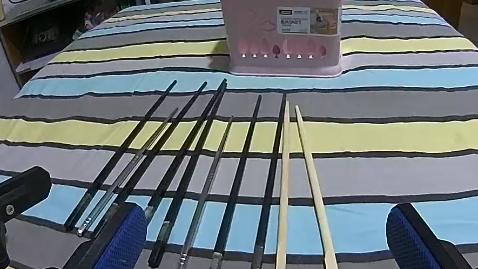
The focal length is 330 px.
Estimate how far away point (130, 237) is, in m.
0.097
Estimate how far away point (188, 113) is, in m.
0.361
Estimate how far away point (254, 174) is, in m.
0.282
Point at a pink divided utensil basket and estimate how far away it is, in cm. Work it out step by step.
Position in the image: (279, 0)
Edges: (222, 12), (340, 14)
Apparent size = sqrt((340 - 222)^2 + (14 - 12)^2) = 118 px
True size: about 13.7 cm
Distance = focal length * true size / apparent size = 330 * 13.7 / 118 = 38.3 cm
